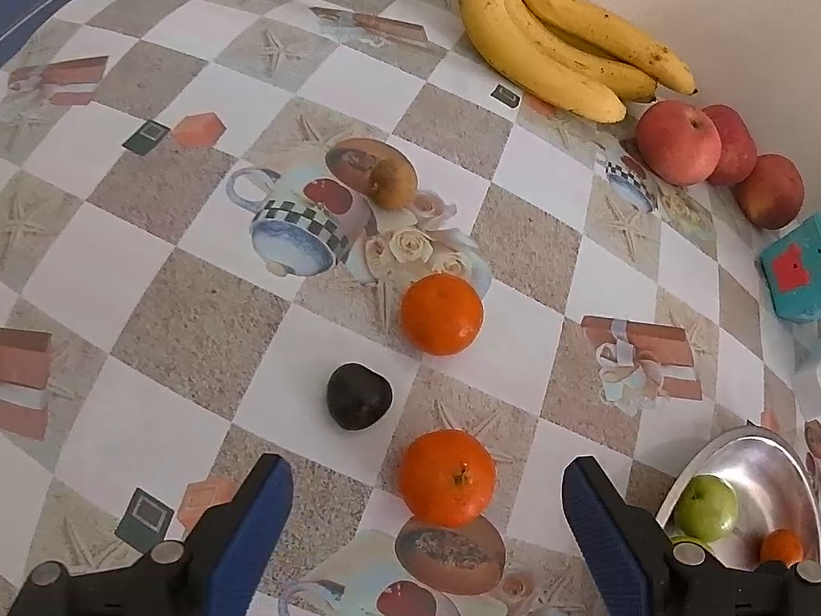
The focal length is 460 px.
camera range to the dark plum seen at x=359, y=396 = 0.182 meters
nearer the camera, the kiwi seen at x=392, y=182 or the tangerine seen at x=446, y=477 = the tangerine
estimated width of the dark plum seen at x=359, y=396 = 0.027 meters
